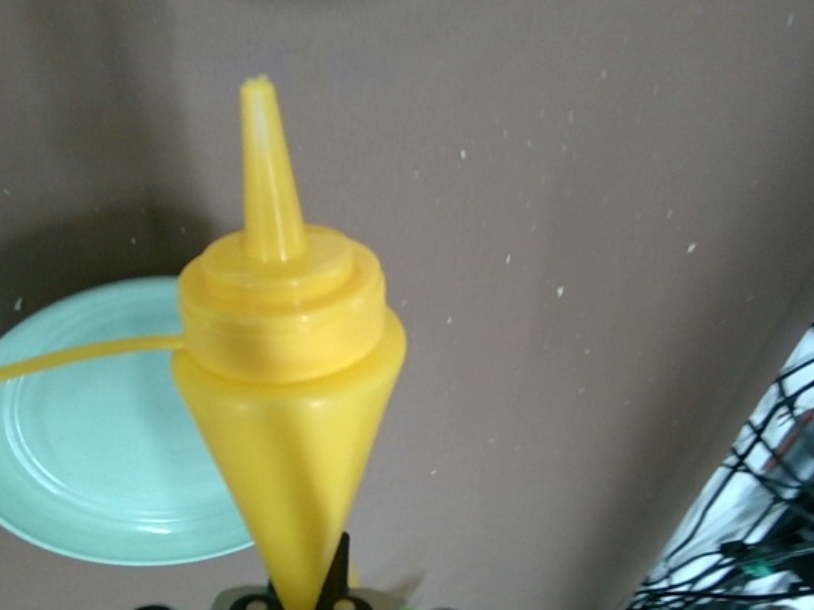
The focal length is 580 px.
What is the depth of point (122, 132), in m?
0.22
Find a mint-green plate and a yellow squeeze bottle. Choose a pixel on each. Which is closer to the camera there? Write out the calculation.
Mint-green plate: at (83, 458), depth ≈ 30.5 cm
Yellow squeeze bottle: at (287, 363), depth ≈ 9.5 cm
Compare the depths: 9.5 < 30.5
Closer to the camera: yellow squeeze bottle
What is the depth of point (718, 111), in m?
0.29
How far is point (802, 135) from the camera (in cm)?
32.1
